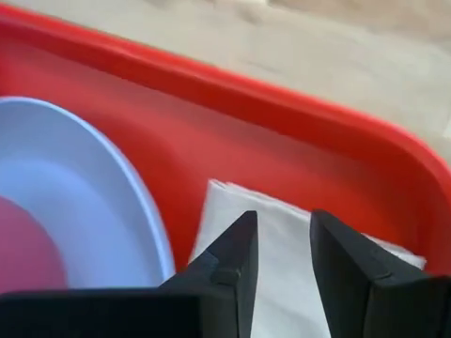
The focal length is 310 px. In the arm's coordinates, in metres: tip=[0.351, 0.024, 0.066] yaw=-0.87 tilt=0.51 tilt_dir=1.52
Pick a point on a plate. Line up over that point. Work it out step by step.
Plate: at (29, 154)
Going straight down, the gripper lands at: (319, 199)
Offset right in the image ≈ -0.217 m
Offset up in the image ≈ 0.026 m
Image right, in the arm's axes = (cos(yaw), sin(yaw)) = (cos(-0.87), sin(-0.87)) = (0.645, -0.764)
Image up, in the arm's axes = (-sin(yaw), cos(yaw)) = (0.764, 0.645)
Move = offset right × image right + offset up × image up = -0.217 × (0.645, -0.764) + 0.026 × (0.764, 0.645) = (-0.120, 0.183) m
Target = tip + move = (0.351, 0.024) + (-0.120, 0.183) = (0.231, 0.207) m
Distance to move = √((-0.120)² + 0.183²) = 0.219 m
Lined up to begin with (within 0.02 m)? 0.219 ≥ 0.02, so no
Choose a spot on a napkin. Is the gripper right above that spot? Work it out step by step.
Napkin: at (288, 315)
Going straight down, the gripper lands at: (319, 199)
Offset right in the image ≈ -0.014 m
Offset up in the image ≈ -0.066 m
Image right, in the arm's axes = (cos(yaw), sin(yaw)) = (cos(-0.87), sin(-0.87)) = (0.645, -0.764)
Image up, in the arm's axes = (-sin(yaw), cos(yaw)) = (0.764, 0.645)
Move = offset right × image right + offset up × image up = -0.014 × (0.645, -0.764) + (-0.066) × (0.764, 0.645) = (-0.059, -0.032) m
Target = tip + move = (0.351, 0.024) + (-0.059, -0.032) = (0.292, -0.008) m
Distance to move = √((-0.059)² + (-0.032)²) = 0.067 m
Lined up (within 0.02 m)? 0.067 ≥ 0.02, so no
